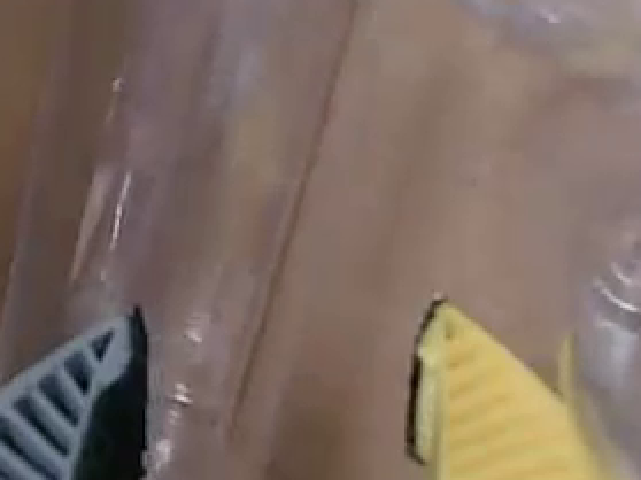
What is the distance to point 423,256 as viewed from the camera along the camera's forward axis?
0.181m

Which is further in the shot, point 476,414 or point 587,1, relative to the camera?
point 587,1

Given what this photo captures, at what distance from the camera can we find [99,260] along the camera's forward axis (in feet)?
0.612

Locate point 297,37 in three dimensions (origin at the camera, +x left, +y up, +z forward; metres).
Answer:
(0.004, 0.034, 0.173)

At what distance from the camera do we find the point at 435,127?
17.4 cm

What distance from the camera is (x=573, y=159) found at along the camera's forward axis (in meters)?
0.172

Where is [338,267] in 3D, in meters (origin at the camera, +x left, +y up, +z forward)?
(-0.003, -0.005, 0.185)

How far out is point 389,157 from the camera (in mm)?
177

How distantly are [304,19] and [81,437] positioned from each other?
9.0cm

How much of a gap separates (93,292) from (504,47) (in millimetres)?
84

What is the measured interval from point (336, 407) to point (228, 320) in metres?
0.025

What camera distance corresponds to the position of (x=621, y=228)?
6.82 inches

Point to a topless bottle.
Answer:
[207,51]

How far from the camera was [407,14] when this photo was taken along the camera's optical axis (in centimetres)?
17.0

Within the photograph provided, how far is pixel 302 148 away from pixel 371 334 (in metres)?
0.036

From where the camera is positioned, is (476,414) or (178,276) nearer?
(476,414)

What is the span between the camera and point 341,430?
0.632ft
